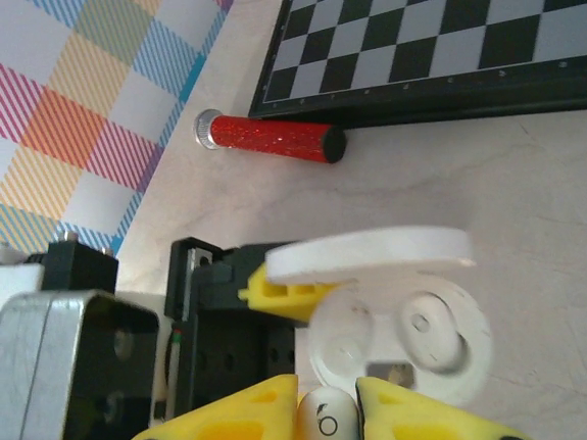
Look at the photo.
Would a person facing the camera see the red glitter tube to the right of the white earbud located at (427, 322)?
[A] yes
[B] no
[A] yes
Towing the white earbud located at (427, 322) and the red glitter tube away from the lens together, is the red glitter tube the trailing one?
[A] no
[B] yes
[A] no
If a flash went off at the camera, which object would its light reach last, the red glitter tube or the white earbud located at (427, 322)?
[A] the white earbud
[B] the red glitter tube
[B] the red glitter tube
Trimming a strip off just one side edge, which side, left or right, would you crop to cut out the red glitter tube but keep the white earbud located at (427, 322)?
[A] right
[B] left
[B] left
